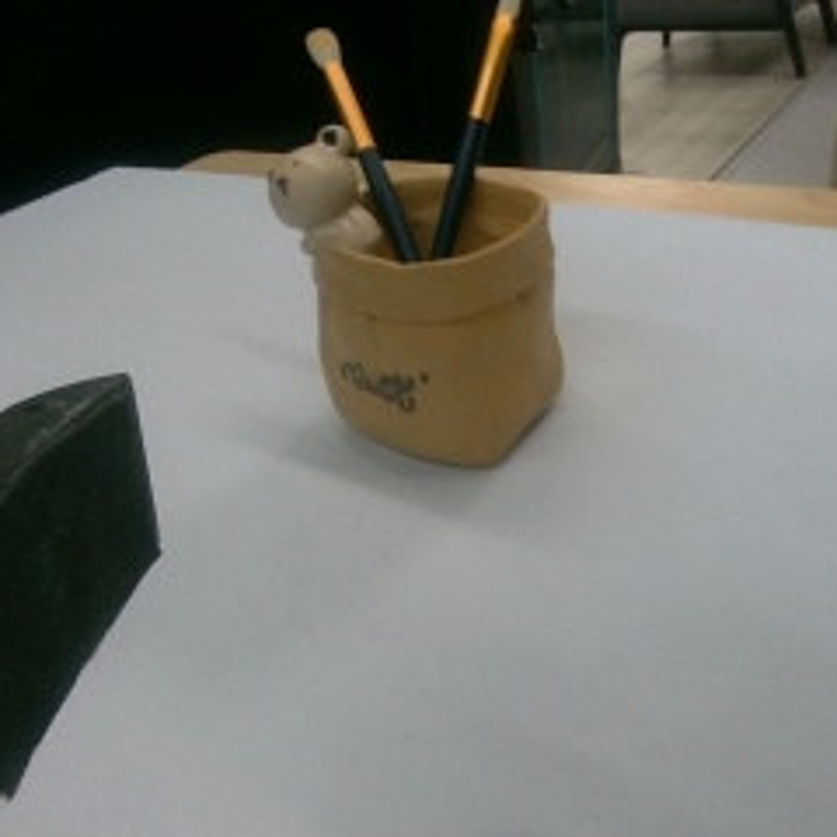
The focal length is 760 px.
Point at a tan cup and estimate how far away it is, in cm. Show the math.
Location: (441, 353)
Endpoints: (323, 336), (553, 318)
Size in the image = √((553 - 323)² + (336 - 318)²) = 231 px
Real size ≈ 7.6 cm
Depth = focal length · real size / size in the image = 760 · 7.6 / 231 = 25.0 cm
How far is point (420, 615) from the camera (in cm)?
21.0
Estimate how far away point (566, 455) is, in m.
0.258
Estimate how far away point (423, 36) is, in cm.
137.5
